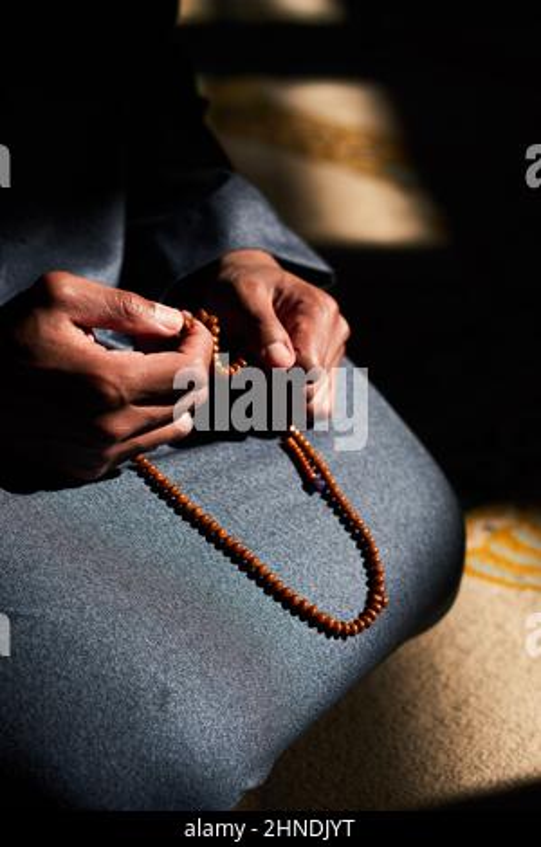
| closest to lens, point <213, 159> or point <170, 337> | point <170, 337> |
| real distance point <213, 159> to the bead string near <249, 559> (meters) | 0.33 |
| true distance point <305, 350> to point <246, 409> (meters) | 0.06 |
